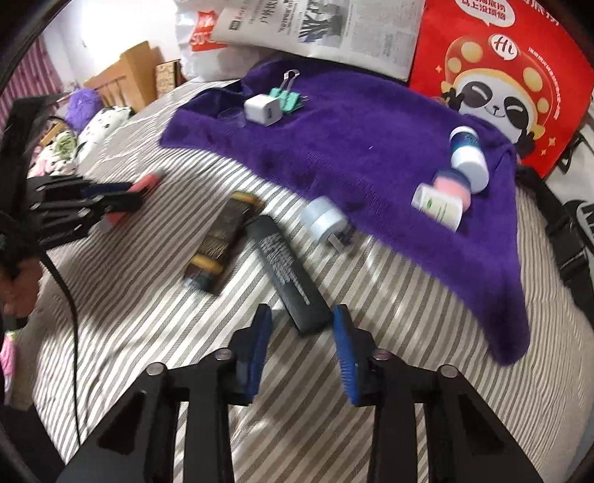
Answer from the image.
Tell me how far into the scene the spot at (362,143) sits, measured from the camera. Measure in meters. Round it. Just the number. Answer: 0.20
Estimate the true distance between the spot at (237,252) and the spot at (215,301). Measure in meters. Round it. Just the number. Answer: 0.04
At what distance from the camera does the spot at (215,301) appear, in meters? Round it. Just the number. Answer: 0.13
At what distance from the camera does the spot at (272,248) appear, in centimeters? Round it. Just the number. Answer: 14
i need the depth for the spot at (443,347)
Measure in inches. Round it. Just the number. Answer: 4
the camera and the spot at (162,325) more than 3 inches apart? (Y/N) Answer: Y.
